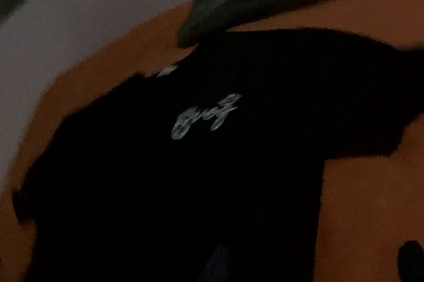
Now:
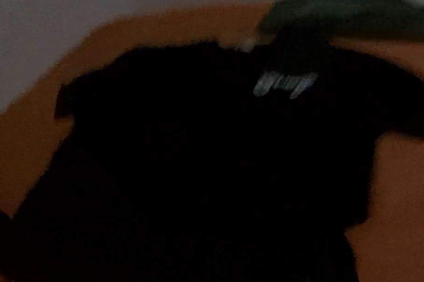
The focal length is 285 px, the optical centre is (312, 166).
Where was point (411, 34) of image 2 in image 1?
out of view
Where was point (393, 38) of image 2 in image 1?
out of view
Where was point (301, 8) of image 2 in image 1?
out of view
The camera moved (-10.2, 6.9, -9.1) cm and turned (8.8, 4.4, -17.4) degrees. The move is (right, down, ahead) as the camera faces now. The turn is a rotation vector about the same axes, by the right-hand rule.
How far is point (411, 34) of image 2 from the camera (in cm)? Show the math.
In image 1: out of view, so can't triangulate
Estimated depth ≈ 56.2 cm
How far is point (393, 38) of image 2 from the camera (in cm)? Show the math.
In image 1: out of view, so can't triangulate
Estimated depth ≈ 56.3 cm
